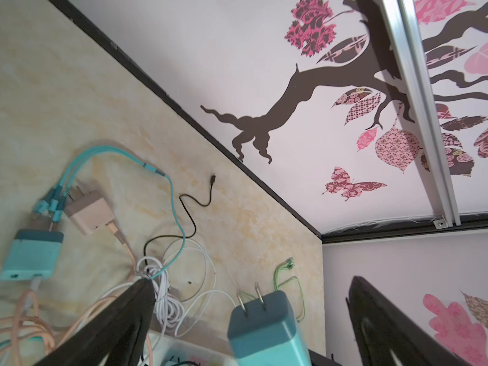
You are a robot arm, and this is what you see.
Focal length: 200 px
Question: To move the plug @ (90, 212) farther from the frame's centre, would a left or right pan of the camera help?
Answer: Right.

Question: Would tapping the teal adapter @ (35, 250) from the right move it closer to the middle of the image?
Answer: No.

